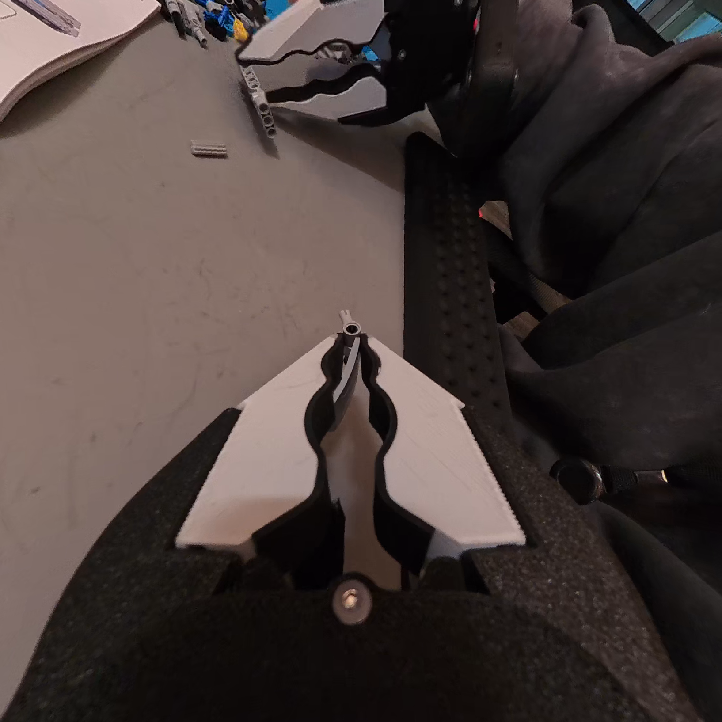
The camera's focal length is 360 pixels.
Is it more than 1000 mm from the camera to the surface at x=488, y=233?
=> no
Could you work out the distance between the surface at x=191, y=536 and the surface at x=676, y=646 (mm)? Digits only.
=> 261
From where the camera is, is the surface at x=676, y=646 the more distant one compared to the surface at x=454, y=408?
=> yes
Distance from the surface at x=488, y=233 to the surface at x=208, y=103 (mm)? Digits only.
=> 337
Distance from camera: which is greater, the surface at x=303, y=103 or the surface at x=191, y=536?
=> surface at x=303, y=103
